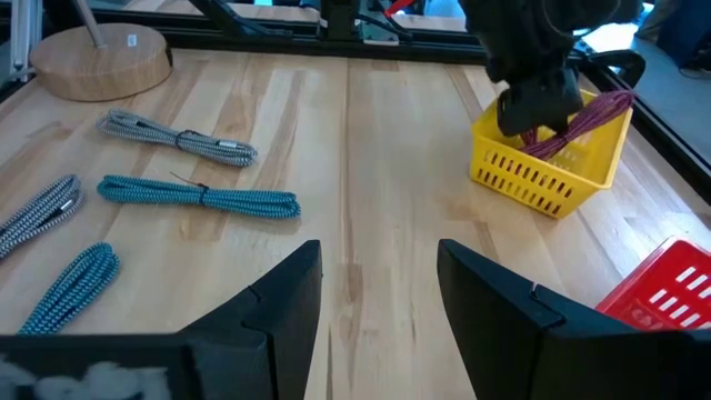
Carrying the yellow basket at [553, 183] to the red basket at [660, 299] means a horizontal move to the right in the frame.
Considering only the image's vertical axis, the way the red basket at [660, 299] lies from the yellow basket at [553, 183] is down.
